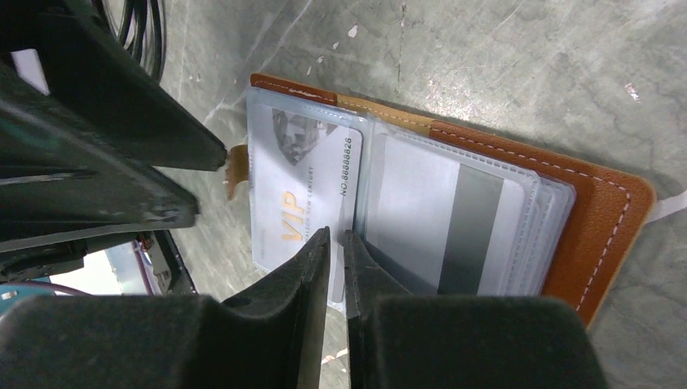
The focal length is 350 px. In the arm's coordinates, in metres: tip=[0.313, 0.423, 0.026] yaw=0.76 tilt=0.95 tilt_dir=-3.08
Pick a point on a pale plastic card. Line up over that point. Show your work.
Pale plastic card: at (304, 190)
Where the gripper would land: (354, 229)
Offset right in the image ≈ -0.017 m
Offset up in the image ≈ 0.017 m
Image right, in the arm's axes = (cos(yaw), sin(yaw)) = (cos(0.76), sin(0.76)) = (0.725, 0.689)
Image up, in the arm's axes = (-sin(yaw), cos(yaw)) = (-0.689, 0.725)
Move = offset right × image right + offset up × image up = -0.017 × (0.725, 0.689) + 0.017 × (-0.689, 0.725) = (-0.024, 0.001) m
Goal = tip + move = (0.313, 0.423) + (-0.024, 0.001) = (0.289, 0.424) m
Distance to move = √((-0.024)² + 0.001²) = 0.024 m
Lined up before the move (within 0.02 m)? 0.024 ≥ 0.02, so no
